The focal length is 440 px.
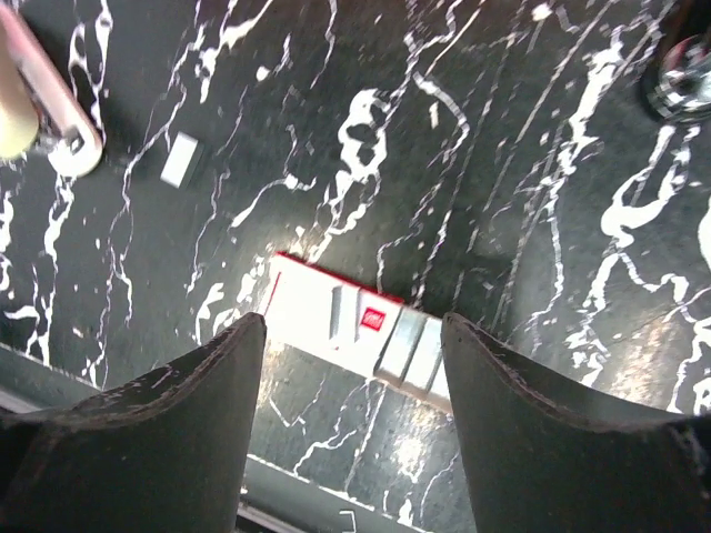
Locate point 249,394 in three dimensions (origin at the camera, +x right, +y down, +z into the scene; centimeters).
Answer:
(-3.3, 3.7, 12.8)

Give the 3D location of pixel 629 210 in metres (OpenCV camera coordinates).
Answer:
(0.122, -0.028, 0.195)

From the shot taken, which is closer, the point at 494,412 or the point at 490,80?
the point at 494,412

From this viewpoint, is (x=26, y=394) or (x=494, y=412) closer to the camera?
(x=494, y=412)

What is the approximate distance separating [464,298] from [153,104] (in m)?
0.195

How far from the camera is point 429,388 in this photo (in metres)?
0.212

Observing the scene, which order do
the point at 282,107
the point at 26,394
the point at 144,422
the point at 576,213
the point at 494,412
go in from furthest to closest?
1. the point at 26,394
2. the point at 282,107
3. the point at 576,213
4. the point at 494,412
5. the point at 144,422

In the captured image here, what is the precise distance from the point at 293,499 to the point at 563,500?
0.208m

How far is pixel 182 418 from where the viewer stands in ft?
0.258

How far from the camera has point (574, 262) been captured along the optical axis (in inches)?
7.90

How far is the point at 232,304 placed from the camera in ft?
0.765

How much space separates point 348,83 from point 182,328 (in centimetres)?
15.7

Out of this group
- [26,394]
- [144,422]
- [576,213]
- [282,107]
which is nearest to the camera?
[144,422]

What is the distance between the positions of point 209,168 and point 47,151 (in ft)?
0.280

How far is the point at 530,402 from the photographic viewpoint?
0.253 ft

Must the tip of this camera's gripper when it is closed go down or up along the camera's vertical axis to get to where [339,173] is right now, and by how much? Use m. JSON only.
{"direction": "up", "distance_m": 0.068}

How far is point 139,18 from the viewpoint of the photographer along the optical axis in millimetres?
233

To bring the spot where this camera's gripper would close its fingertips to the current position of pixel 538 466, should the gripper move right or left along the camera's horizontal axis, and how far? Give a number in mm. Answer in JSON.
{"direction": "right", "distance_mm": 32}

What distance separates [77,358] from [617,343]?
29.1cm

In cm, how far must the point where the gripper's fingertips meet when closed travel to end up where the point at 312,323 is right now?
6.8

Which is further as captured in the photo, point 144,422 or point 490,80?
point 490,80

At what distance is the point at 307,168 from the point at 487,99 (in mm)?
93

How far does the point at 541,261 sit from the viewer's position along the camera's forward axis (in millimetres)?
203

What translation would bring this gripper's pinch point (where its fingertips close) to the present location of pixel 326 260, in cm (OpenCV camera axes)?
(-1.5, -2.5, 7.3)

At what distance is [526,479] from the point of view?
3.11 inches

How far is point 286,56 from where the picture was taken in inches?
8.65

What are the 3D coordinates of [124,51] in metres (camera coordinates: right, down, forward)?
(-0.129, -0.121, 0.236)
